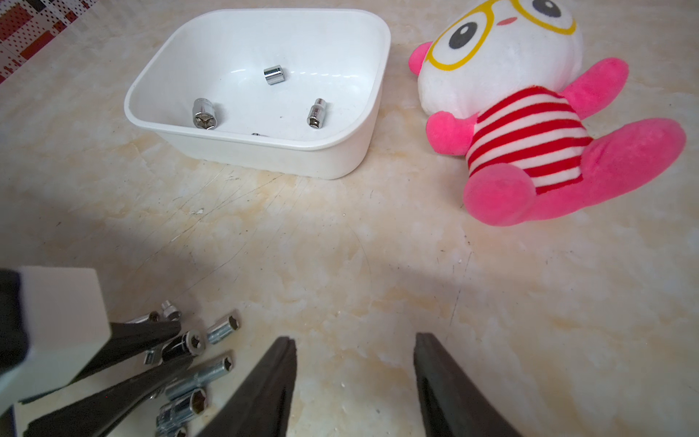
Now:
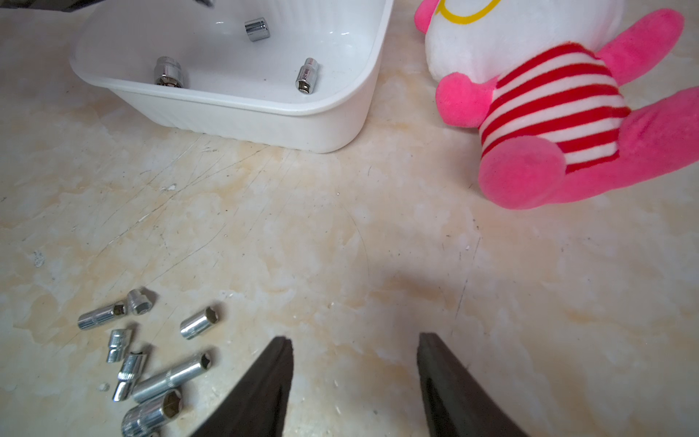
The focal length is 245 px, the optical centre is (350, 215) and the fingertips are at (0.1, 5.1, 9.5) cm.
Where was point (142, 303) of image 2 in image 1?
[174, 312]
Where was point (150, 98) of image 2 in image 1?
[185, 137]
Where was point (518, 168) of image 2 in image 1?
[491, 191]
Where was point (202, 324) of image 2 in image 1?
[225, 331]
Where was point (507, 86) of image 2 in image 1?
[485, 121]
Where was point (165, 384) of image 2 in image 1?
[193, 384]
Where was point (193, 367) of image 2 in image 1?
[218, 370]
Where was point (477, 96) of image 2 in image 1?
[461, 130]
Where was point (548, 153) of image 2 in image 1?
[514, 179]
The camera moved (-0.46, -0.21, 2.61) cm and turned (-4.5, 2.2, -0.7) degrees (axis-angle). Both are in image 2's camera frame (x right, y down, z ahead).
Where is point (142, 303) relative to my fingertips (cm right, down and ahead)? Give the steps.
In image 1: (174, 312)
Lens distortion: small
Corrected for the turn = (174, 312) rotated by (4.5, -2.2, 0.7) degrees = (163, 291)
Shift in x = 163 - 142 = 21 px
Pixels from centre = 163 - 350 = -187 px
Depth = (focal length * move right - pixels from centre * move ahead) / shift = (245 * (-0.46) - (-187) * 2.61) / 21 = (-112.7 - (-488.07)) / 21 = 375.37 / 21 = 17.9 cm
Right of the camera: about -15.2 cm
Down from the camera: about 6.1 cm
Offset = (right, down, depth) - fingertips = (-15.2, 6.1, 17.9) - (0.1, 5.1, 9.5) = (-15.3, 1.0, 8.4) cm
Would closing now pinch that exact spot? no
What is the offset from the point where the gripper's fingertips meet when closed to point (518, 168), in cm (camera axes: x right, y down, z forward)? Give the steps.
In image 1: (491, 191)
Lens distortion: small
Corrected for the turn = (491, 191) rotated by (4.5, -2.2, 0.7) degrees = (481, 174)
Shift in x = 481 - 518 = -37 px
Pixels from centre = 481 - 350 = 131 px
Depth = (focal length * move right - pixels from centre * move ahead) / shift = (245 * (-0.46) - 131 * 2.61) / (-37) = (-112.7 - 341.91) / (-37) = -454.61 / (-37) = 12.3 cm
Right of the camera: about 8.4 cm
Down from the camera: about -2.2 cm
Offset = (right, down, depth) - fingertips = (8.4, -2.2, 12.3) - (0.1, 5.1, 9.5) = (8.3, -7.3, 2.8) cm
Would closing now pinch that exact spot? no
